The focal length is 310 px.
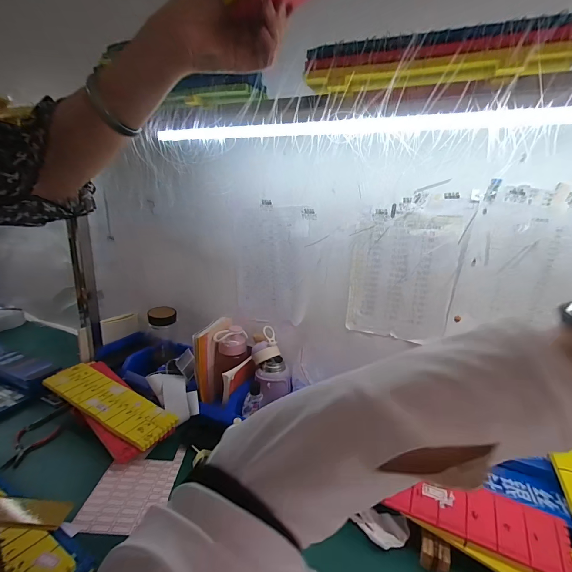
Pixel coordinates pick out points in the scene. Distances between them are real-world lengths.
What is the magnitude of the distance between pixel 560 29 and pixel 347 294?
51.6cm

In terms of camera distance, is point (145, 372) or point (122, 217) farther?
point (122, 217)

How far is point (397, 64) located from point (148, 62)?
340mm

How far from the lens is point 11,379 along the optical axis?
2.720 feet

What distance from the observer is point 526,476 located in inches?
22.63

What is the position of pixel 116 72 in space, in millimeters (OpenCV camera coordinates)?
(-187, -235, 346)

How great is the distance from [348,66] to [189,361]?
0.710 m

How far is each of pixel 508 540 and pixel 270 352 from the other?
1.724ft

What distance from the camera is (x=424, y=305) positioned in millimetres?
668

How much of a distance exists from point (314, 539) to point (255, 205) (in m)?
0.694

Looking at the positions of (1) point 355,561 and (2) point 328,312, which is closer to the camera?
(1) point 355,561

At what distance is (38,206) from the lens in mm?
389

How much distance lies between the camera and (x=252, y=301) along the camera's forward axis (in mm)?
846

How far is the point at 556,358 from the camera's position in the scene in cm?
13.5

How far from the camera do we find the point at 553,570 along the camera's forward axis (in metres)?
0.444

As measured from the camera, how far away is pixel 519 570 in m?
0.453

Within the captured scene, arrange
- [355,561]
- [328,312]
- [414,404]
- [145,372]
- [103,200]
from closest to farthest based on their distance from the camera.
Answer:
[414,404]
[355,561]
[328,312]
[145,372]
[103,200]

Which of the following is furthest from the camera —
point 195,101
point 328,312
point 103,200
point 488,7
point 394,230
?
point 103,200

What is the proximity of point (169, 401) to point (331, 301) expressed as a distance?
453 millimetres

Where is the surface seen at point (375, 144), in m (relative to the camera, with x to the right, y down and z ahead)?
(0.178, -0.281, 0.625)

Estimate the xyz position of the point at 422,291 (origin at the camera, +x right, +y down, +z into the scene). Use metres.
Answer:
(0.290, 0.012, 0.666)

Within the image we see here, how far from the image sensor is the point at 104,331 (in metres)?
0.944

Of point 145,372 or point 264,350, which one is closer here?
point 264,350
